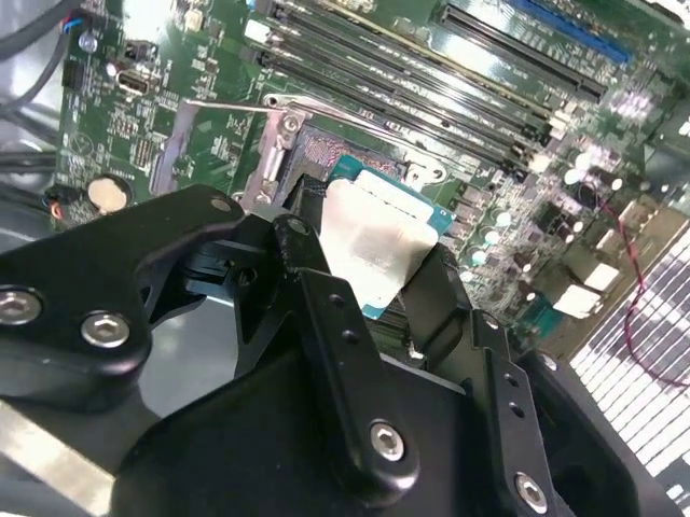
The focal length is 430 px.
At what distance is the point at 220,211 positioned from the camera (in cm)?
10.5

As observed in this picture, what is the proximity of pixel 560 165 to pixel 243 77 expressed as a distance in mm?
174

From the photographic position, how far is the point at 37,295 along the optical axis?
0.062 metres

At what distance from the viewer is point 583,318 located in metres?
0.253

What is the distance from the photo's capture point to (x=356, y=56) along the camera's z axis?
20.3 centimetres

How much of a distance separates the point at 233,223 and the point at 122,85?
0.139 meters

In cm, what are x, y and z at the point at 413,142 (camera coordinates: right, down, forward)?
(3.7, -5.9, 22.5)

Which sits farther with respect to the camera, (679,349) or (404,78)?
(679,349)

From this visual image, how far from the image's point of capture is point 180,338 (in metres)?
0.228

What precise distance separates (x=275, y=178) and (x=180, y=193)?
5.05 inches

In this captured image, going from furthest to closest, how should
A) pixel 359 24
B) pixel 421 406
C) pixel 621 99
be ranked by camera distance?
pixel 621 99 → pixel 359 24 → pixel 421 406

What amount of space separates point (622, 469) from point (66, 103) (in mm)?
263

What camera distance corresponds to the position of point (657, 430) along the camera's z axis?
368 millimetres

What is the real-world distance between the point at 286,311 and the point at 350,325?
16 mm

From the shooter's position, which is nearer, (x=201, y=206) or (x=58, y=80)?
(x=201, y=206)

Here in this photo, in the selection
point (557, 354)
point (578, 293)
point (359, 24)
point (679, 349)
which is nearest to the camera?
point (359, 24)

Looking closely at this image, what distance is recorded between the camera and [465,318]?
12.7cm

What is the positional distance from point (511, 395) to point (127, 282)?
79mm

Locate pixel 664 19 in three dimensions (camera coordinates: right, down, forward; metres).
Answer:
(0.105, -0.077, 0.138)

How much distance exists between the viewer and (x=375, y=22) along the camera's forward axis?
7.77 inches

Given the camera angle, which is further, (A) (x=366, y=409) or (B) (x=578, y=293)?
(B) (x=578, y=293)

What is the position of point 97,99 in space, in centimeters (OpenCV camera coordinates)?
(-12.3, -7.8, 21.2)

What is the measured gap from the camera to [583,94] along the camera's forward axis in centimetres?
20.8
